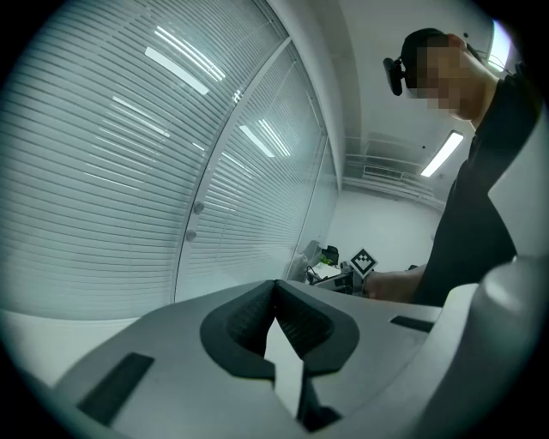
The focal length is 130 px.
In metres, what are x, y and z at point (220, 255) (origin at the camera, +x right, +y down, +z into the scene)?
(-0.255, 0.168, 0.561)

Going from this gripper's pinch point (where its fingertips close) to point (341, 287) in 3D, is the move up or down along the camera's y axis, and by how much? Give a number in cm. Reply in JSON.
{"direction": "down", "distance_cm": 12.1}

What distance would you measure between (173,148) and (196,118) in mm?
127

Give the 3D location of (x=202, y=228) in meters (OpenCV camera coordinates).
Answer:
(-0.279, 0.033, 0.455)

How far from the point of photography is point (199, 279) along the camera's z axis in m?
0.482

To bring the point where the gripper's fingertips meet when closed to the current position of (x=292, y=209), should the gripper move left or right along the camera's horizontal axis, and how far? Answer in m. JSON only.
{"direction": "right", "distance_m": 0.136}

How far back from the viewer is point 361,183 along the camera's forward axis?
282.9cm

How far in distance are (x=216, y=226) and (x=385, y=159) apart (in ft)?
11.231

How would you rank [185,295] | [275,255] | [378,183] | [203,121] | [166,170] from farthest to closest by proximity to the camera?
[378,183], [275,255], [185,295], [203,121], [166,170]

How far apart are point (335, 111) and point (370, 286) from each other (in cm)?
212.0

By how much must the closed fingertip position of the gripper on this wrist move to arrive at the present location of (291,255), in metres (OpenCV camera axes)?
(0.152, 0.317, 1.207)

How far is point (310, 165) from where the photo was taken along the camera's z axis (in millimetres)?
1186

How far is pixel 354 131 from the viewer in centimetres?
205.5

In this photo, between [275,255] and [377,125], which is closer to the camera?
[275,255]

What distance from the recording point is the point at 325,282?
0.982 feet

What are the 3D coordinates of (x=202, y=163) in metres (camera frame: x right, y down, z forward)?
(-0.249, -0.193, 0.387)

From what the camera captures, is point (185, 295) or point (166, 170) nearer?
point (166, 170)

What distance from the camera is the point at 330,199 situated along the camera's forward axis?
90.57 inches

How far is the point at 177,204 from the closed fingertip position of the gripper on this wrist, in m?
0.417

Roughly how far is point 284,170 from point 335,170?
168.3 centimetres

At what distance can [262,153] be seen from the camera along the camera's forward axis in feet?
2.040

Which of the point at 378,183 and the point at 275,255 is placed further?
the point at 378,183

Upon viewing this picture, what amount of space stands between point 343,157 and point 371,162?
87.5 cm

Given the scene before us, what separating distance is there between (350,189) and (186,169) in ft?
11.984

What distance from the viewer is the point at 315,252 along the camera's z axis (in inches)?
90.67

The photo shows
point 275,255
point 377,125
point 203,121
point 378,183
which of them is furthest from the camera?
point 378,183

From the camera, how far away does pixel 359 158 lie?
8.507 ft
